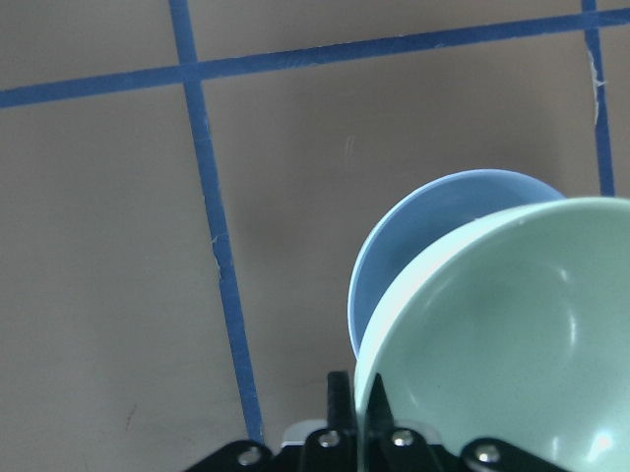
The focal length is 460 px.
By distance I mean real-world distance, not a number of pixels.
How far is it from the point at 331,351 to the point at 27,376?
0.572 feet

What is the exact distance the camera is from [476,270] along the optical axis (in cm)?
16.9

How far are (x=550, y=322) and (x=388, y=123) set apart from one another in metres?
0.143

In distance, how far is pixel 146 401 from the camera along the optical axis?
267mm

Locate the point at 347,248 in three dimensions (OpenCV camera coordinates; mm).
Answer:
(18, 6, 271)

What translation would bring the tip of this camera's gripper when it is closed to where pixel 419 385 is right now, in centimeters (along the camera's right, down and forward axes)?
(2.7, -0.1, 1.5)

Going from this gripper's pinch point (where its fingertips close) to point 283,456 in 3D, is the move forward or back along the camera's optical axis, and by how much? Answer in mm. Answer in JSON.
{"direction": "back", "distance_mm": 45}

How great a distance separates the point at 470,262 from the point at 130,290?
188mm

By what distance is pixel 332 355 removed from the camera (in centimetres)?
27.7

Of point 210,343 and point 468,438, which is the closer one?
point 468,438

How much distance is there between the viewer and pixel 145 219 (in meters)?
0.257

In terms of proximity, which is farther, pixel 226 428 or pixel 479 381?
pixel 226 428

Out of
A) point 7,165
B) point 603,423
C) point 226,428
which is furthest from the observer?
point 226,428

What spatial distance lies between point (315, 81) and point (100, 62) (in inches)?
4.61

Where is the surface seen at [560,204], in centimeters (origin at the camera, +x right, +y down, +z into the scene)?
(7.6, -1.1, 14.3)

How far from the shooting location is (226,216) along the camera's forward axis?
262 mm

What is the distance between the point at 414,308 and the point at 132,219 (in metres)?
0.168

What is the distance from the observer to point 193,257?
262 millimetres

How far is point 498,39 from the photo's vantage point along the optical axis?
0.270m

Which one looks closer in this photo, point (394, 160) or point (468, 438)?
point (468, 438)

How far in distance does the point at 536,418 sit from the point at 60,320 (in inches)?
9.65

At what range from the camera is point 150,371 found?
0.872 feet

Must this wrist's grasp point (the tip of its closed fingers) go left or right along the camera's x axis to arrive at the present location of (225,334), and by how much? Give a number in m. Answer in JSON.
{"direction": "left", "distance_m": 0.066}

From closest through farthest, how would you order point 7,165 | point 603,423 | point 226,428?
1. point 603,423
2. point 7,165
3. point 226,428

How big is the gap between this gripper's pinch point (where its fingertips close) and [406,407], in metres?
0.025

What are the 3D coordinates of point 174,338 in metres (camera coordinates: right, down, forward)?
(-0.083, 0.059, 0.266)

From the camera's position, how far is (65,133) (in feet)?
0.814
